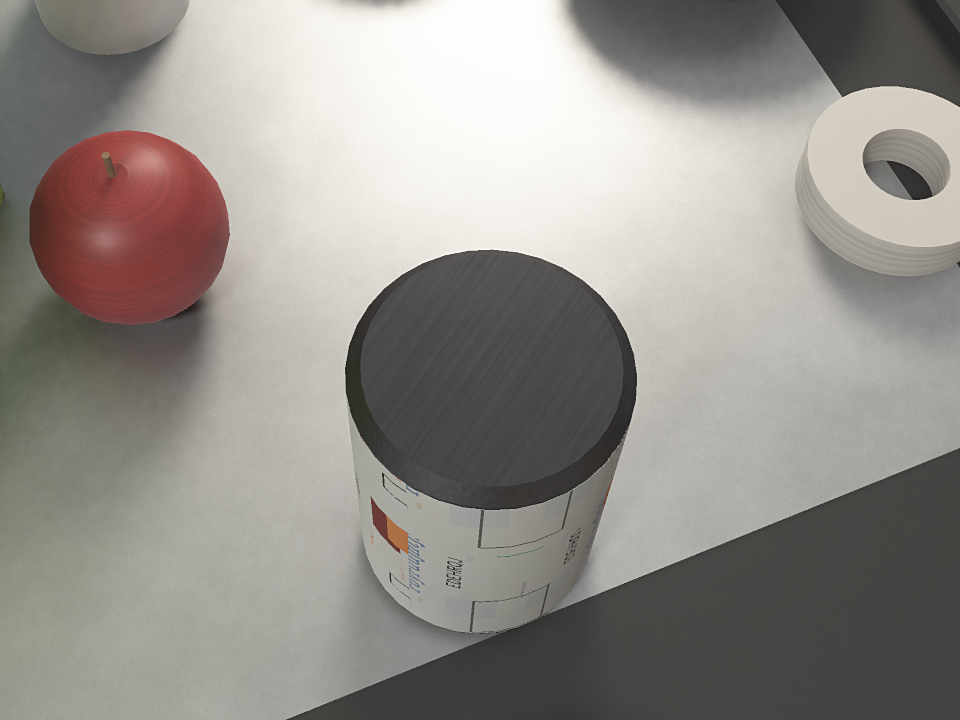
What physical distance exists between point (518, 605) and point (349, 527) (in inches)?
2.68

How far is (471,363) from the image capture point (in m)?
0.33

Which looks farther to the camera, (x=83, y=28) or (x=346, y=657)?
(x=83, y=28)

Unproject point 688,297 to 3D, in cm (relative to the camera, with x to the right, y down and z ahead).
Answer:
(7.4, -2.2, 47.4)

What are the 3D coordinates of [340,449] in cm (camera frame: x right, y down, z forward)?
(-4.6, 3.0, 44.1)

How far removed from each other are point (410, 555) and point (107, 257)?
139mm

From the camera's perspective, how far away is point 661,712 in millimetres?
404

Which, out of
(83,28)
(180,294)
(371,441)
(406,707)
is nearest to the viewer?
(371,441)

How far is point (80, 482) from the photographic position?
432 mm

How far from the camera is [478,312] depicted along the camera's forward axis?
1.116ft

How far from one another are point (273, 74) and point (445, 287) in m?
0.21

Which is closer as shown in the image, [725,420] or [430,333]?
[430,333]

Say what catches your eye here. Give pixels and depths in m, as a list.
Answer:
- can [485,434]: 0.324 m

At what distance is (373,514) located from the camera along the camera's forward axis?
0.37m

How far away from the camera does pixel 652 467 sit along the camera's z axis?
17.39 inches

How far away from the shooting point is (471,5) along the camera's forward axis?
536 millimetres

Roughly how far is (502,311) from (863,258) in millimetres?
192

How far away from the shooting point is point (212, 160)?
1.624ft
